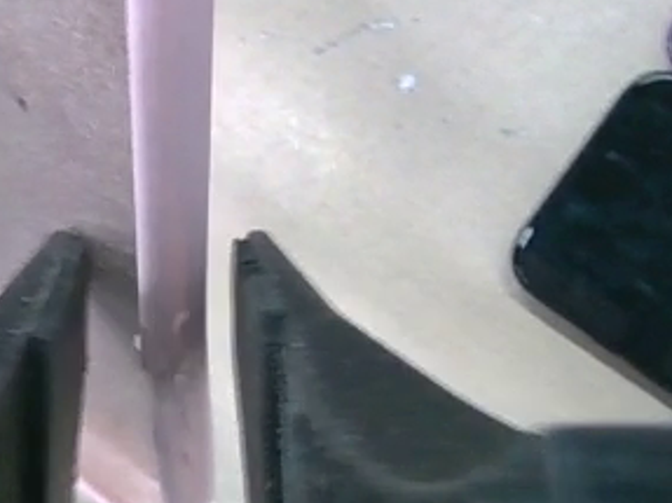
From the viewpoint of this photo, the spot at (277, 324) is 106mm away.
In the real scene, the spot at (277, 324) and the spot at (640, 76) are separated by 207mm, point to point.
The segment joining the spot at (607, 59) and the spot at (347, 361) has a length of 226mm.
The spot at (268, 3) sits 339mm from the camera.
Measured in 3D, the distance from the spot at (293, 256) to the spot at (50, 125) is 194mm.
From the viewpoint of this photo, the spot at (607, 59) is 300mm away.
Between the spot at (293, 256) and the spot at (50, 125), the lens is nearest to the spot at (50, 125).
